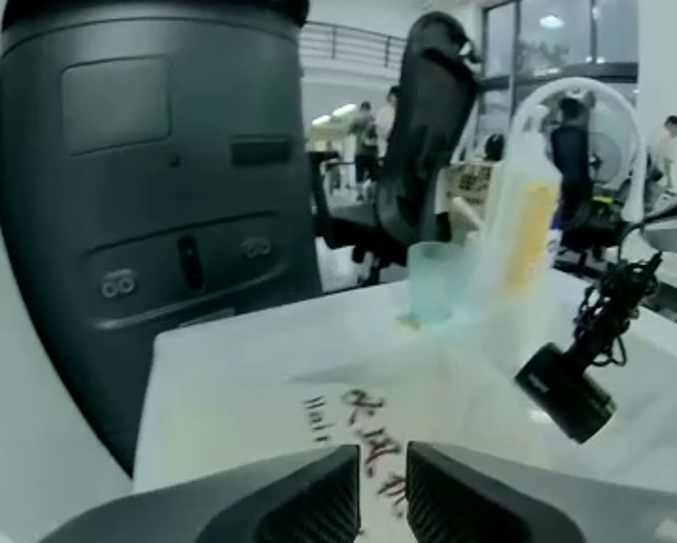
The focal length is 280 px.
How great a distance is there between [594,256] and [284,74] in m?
1.90

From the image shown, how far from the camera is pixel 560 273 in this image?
0.48 meters

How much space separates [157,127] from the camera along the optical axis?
14.34 inches

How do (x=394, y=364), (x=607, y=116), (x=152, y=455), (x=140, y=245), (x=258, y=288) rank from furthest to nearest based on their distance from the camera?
(x=607, y=116), (x=258, y=288), (x=140, y=245), (x=394, y=364), (x=152, y=455)

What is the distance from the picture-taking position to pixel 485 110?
497.9 cm

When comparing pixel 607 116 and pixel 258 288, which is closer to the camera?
pixel 258 288

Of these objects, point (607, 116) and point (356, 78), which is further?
point (356, 78)

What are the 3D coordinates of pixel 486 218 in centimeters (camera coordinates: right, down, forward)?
(22.4, -8.5, 39.8)

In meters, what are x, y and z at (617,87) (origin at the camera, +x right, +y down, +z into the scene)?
(3.942, -2.903, 2.676)

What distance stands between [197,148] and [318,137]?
550.4cm

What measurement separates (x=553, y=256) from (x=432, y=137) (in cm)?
65.2

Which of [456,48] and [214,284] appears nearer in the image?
[214,284]

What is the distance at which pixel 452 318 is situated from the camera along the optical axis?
15.31 inches

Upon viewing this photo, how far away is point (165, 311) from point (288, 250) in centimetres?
24.3

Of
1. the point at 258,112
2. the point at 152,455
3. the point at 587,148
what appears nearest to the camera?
the point at 152,455

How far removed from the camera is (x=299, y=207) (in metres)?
0.56

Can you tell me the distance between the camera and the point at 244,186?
0.47m

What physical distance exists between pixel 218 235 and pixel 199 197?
0.07 m

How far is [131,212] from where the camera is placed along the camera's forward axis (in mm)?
375

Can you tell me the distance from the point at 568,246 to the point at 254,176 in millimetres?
1764

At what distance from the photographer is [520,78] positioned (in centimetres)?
414.2

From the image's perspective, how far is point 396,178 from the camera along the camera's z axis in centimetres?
87.2

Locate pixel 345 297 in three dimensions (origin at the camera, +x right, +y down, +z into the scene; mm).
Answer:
(9, 38, 408)
